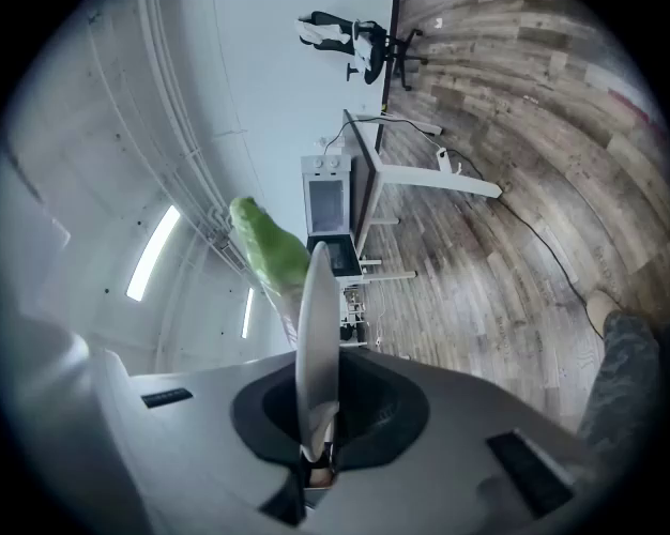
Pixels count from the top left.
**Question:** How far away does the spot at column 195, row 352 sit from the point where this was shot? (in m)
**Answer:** around 2.30m

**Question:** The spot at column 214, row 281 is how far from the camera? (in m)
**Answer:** around 3.10m

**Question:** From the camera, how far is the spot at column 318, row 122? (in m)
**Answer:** around 1.84m

